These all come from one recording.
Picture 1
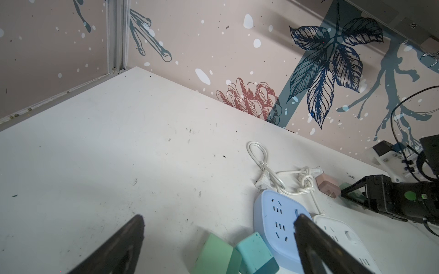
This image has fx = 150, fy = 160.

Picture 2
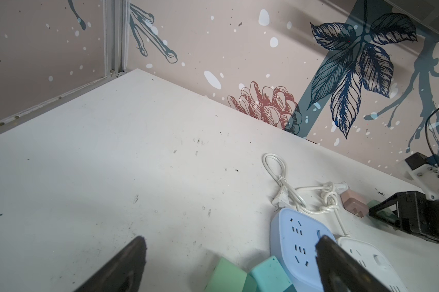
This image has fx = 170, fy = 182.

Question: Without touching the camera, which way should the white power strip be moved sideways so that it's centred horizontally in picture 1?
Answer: Left

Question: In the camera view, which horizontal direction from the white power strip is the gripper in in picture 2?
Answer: Left

